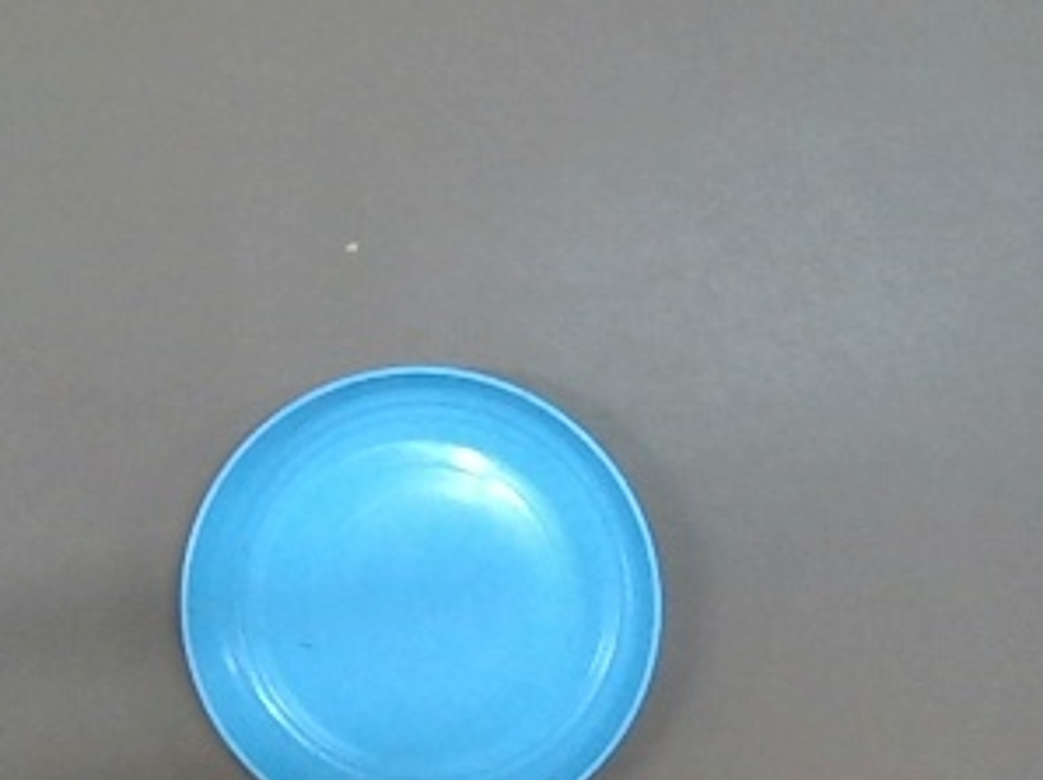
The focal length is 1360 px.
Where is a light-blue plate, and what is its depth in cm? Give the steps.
Position in the image: (421, 564)
Opposite edges: (183, 605), (659, 605)
Size in pixels = 659 - 183 = 476 px
Physical size ~ 19.6 cm
Distance = focal length * physical size / size in pixels = 1360 * 19.6 / 476 = 56.0 cm
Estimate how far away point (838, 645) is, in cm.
57.8
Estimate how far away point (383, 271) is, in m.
0.57
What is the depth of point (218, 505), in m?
0.56
